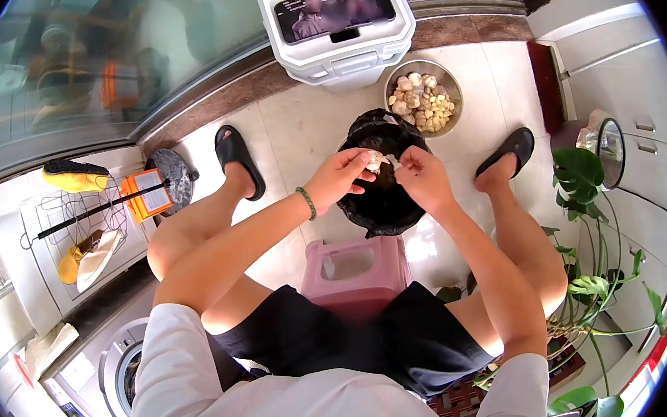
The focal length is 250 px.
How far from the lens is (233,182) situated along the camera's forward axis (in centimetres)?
68.7

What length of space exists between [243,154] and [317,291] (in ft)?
1.656

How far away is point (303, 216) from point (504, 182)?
0.603 m

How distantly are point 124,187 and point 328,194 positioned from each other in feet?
2.837

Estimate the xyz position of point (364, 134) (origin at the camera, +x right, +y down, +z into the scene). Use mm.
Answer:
(91, -215, 690)

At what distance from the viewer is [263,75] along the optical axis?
68.3 centimetres

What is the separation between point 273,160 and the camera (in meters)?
0.790

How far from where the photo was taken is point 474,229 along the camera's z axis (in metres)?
0.319

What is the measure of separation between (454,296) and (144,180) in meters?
1.260

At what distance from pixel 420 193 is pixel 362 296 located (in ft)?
0.978

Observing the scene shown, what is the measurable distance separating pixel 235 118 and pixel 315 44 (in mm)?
590

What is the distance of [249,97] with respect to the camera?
2.369ft

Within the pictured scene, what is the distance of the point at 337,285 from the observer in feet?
2.026

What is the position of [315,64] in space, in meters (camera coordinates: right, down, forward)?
(-0.023, -0.192, 0.286)

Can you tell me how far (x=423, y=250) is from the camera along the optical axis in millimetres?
1139

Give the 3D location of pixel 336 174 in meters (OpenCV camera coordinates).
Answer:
(0.004, -0.050, 0.361)

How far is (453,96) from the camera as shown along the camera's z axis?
63.0 cm

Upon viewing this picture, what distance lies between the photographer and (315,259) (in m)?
0.752
